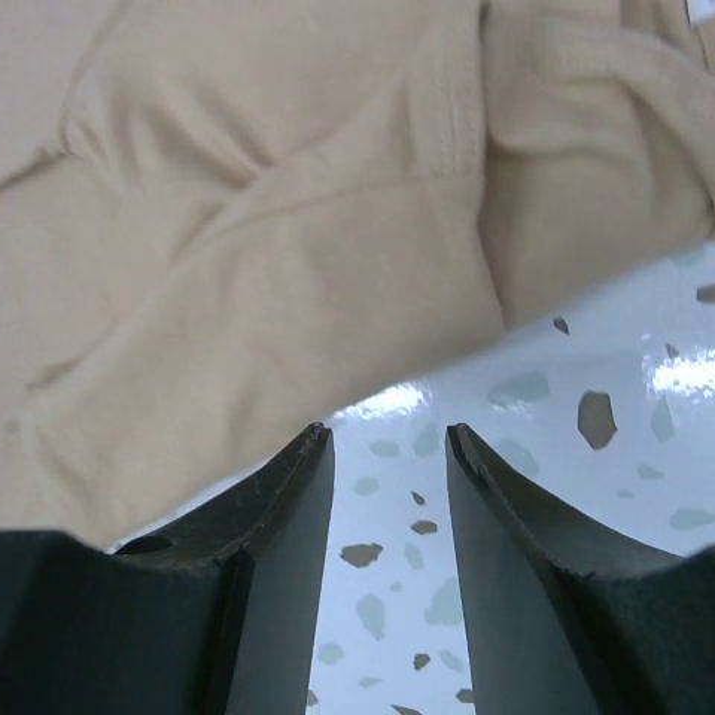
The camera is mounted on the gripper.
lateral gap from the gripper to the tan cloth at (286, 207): Left: 32 millimetres
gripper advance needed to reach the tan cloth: 73 millimetres
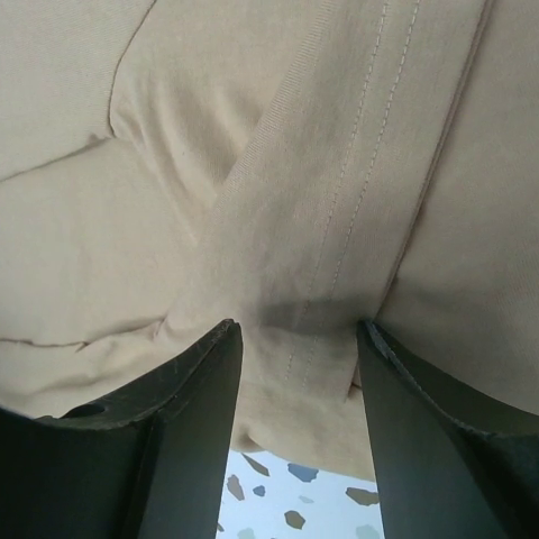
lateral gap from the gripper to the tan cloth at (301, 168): Right: 1 millimetre
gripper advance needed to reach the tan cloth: 36 millimetres
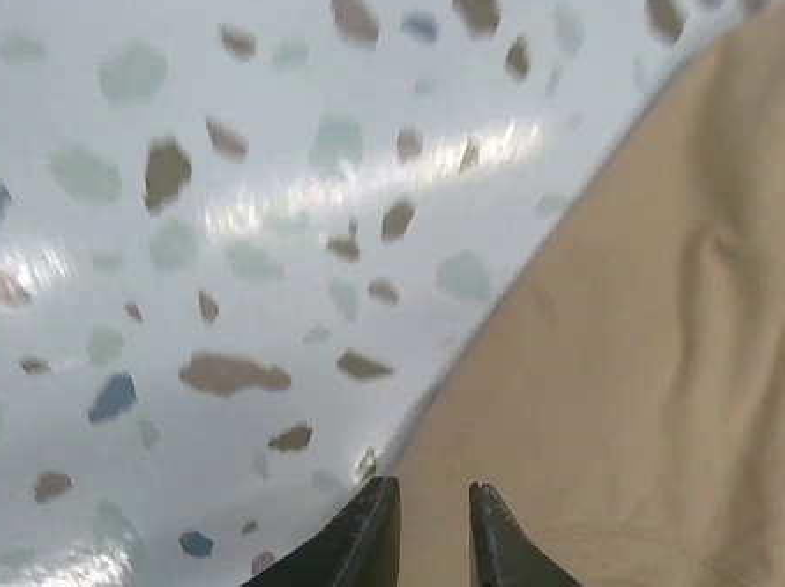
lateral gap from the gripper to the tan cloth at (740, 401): Right: 108 millimetres
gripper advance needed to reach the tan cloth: 83 millimetres
